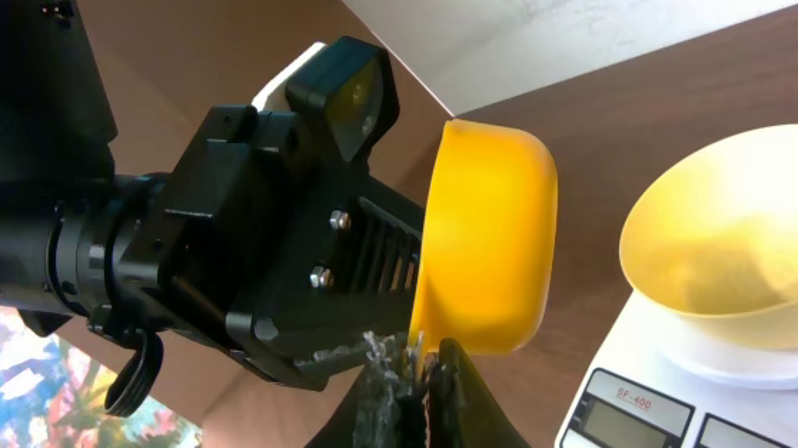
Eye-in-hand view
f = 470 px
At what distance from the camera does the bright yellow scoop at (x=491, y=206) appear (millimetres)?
107 mm.

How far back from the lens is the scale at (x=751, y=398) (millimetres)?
219 mm.

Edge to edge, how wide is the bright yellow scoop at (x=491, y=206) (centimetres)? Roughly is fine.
3 cm.

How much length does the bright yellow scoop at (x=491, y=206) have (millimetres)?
56 mm.

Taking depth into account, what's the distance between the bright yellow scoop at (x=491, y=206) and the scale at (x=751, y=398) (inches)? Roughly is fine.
8 in.

